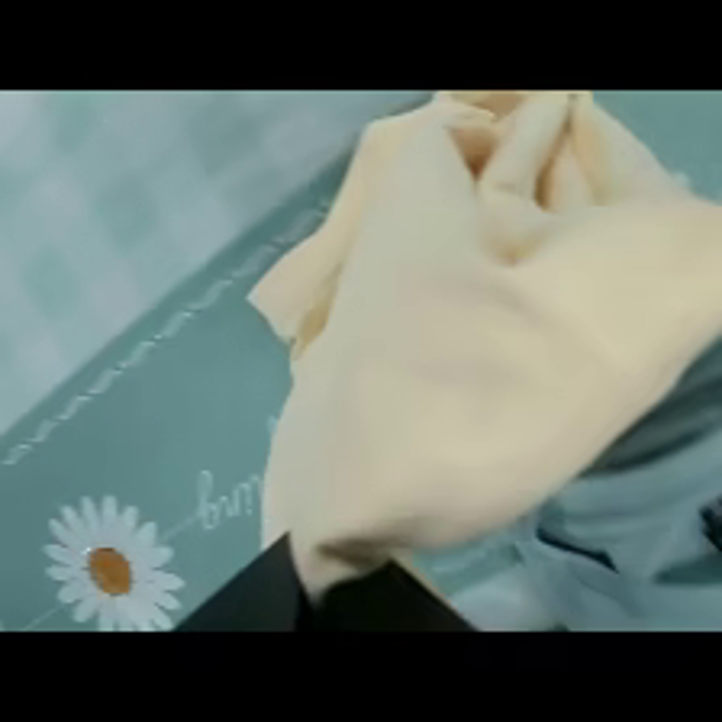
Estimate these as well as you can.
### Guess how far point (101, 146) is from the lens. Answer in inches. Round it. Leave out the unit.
18

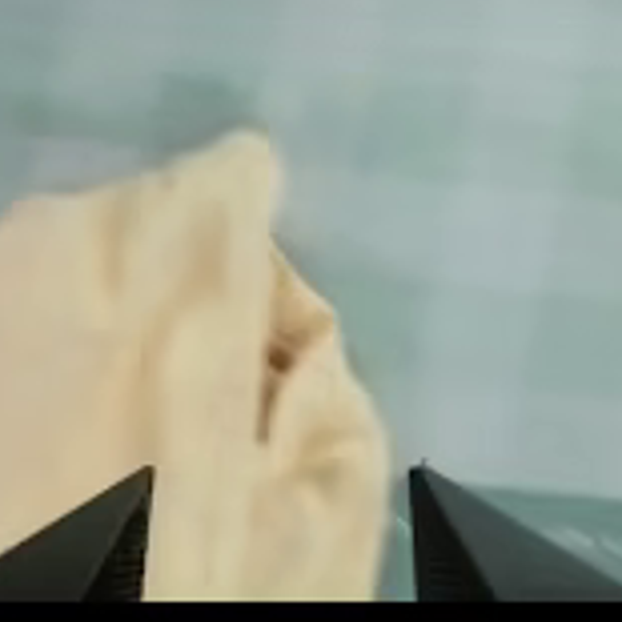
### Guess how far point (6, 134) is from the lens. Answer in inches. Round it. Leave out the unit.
13

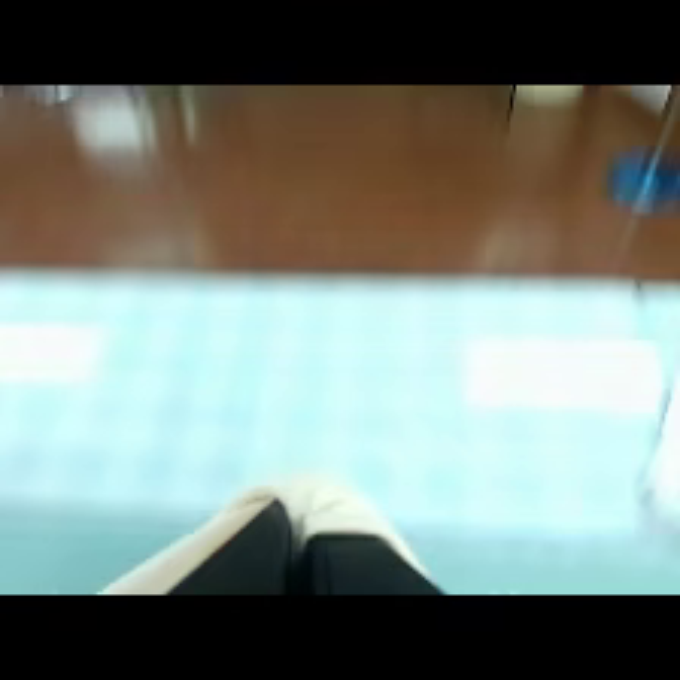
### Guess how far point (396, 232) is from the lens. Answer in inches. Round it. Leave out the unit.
68

